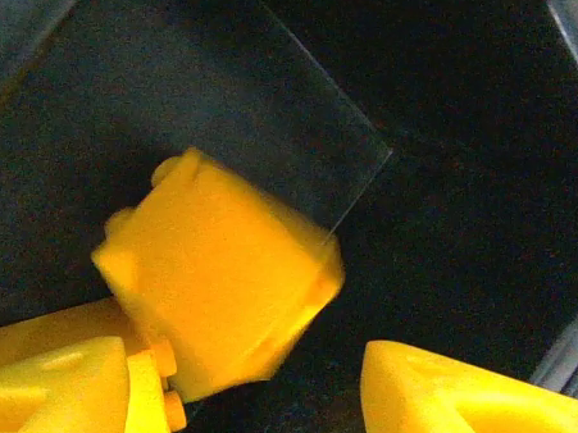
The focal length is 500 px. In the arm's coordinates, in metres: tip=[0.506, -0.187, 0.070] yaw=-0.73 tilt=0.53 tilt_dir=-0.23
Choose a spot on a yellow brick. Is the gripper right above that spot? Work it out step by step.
Yellow brick: at (218, 277)
Where the gripper would land: (211, 325)
Error right in the image ≈ 0.003 m
Error up in the image ≈ 0.010 m
Image right, in the arm's axes = (cos(yaw), sin(yaw)) = (cos(-0.73), sin(-0.73)) = (0.745, -0.667)
Image up, in the arm's axes = (-sin(yaw), cos(yaw)) = (0.667, 0.745)
Move = error right · image right + error up · image up = 0.003 · (0.745, -0.667) + 0.010 · (0.667, 0.745) = (0.009, 0.005) m
Goal = tip + move = (0.506, -0.187) + (0.009, 0.005) = (0.515, -0.182) m
Length of the move = √(0.009² + 0.005²) = 0.010 m
Lined up (within 0.02 m)? 0.010 < 0.02, so yes
